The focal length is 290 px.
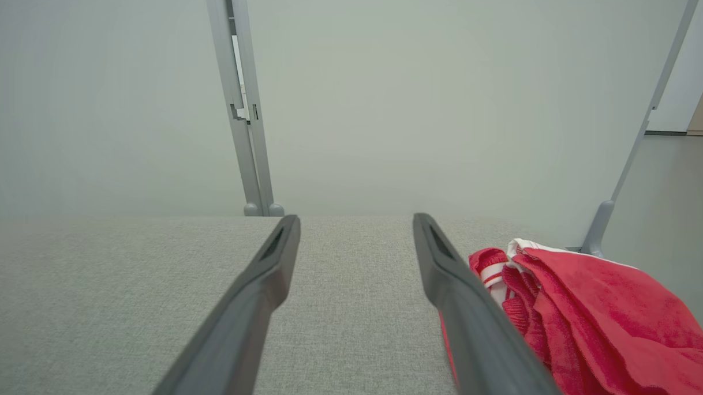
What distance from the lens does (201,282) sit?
0.307m

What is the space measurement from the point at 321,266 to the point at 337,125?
438mm

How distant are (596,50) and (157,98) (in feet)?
3.346

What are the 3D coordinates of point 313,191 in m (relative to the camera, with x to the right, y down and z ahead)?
(-0.105, -0.015, 0.767)

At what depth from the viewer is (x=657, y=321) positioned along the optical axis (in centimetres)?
21.4

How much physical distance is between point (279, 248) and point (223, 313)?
0.086 ft

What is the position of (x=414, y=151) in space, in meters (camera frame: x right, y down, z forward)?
(0.157, -0.116, 0.727)

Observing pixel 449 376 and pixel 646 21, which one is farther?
pixel 646 21

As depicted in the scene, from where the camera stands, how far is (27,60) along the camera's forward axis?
1.978 ft

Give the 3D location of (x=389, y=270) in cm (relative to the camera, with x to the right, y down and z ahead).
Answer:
(4.4, 8.5, 33.4)

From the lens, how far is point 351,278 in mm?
319

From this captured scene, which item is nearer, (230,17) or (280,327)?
(280,327)

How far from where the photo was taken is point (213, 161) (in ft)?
2.376

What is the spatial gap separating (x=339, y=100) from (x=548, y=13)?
1.588 feet

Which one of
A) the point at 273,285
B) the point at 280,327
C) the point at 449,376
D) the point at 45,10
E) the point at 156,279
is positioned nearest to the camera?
the point at 273,285

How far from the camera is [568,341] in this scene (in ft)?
0.595

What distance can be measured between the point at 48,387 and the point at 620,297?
18.17 inches

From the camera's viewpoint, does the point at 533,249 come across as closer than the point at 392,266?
Yes

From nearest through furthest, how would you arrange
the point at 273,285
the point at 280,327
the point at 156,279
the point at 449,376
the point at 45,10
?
the point at 273,285 → the point at 449,376 → the point at 280,327 → the point at 156,279 → the point at 45,10

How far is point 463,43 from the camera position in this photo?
0.624 metres

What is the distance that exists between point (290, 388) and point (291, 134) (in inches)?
22.87

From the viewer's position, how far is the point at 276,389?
0.209m

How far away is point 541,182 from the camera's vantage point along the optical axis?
0.778m
